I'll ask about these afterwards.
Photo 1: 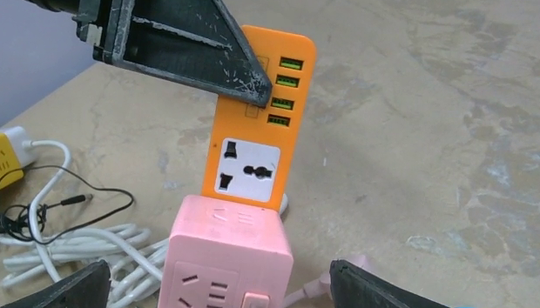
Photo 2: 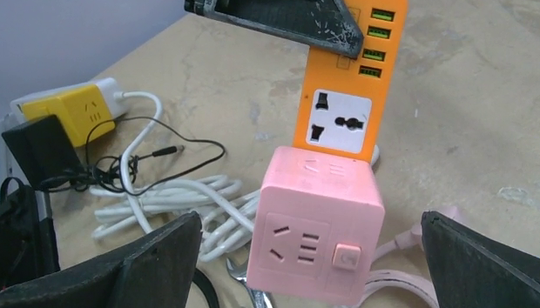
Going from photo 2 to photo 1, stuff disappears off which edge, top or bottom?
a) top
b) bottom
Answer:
b
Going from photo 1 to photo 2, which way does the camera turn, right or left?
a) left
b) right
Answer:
a
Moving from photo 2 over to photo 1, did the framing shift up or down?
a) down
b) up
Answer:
b
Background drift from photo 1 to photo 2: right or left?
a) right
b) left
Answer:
a
